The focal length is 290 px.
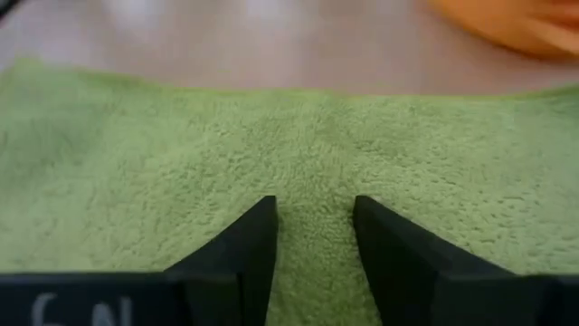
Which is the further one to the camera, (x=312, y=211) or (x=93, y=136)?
(x=93, y=136)

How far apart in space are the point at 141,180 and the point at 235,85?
67 millimetres

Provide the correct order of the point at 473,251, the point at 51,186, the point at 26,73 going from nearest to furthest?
the point at 473,251, the point at 51,186, the point at 26,73

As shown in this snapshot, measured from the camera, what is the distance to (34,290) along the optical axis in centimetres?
3.4

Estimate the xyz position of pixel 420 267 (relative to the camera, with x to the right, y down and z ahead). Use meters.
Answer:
(0.030, 0.023, 0.066)

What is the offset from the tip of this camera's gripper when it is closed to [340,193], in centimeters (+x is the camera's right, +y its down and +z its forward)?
(1.1, -0.7, 0.9)

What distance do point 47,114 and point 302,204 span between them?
5.25 inches

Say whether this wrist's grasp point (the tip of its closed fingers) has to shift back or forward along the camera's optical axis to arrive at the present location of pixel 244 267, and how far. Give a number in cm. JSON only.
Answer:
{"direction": "back", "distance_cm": 4.6}

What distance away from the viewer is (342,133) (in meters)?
0.134

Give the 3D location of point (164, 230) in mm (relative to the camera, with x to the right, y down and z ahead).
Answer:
(-47, 25, 112)

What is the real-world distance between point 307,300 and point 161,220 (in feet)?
0.205

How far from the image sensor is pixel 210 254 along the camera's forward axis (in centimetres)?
6.5

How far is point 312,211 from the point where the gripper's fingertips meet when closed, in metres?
0.005

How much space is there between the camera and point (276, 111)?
0.142m

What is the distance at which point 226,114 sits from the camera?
14.4 centimetres

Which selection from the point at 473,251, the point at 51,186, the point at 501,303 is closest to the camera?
the point at 501,303

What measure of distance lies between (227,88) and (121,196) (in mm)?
73

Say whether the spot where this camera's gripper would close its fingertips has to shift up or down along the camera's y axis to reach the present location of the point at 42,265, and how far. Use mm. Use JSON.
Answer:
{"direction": "down", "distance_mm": 19}

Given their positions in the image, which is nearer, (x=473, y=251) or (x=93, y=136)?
(x=473, y=251)

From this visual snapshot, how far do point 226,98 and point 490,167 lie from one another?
0.124 m

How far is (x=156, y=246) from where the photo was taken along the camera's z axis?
0.359 feet

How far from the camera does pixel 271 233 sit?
9.4 centimetres

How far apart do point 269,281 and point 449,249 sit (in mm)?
52

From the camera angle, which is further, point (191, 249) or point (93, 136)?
point (93, 136)

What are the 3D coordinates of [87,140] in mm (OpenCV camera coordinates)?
(-94, -11, 137)

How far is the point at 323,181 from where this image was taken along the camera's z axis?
12.1 centimetres

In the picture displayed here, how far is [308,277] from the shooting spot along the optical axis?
0.333ft
